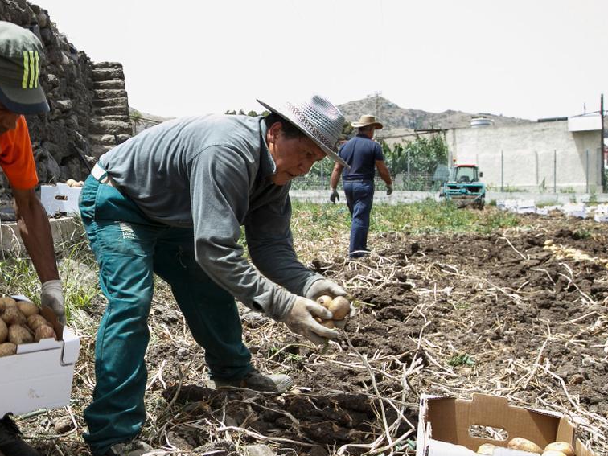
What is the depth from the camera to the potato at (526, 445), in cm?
249.6
